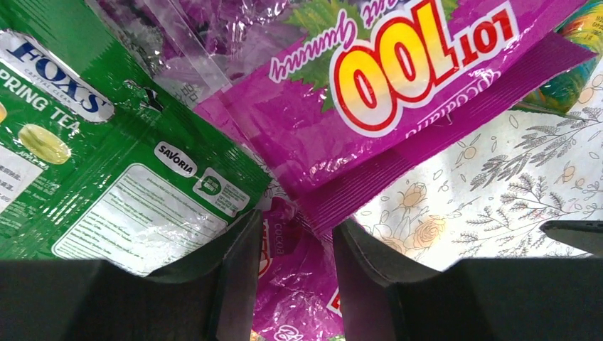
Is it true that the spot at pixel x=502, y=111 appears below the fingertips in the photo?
No.
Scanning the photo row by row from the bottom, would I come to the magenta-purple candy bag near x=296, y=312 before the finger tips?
Yes.
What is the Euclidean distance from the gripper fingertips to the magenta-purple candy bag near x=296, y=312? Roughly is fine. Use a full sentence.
The magenta-purple candy bag near x=296, y=312 lies roughly 5 centimeters from the fingertips.
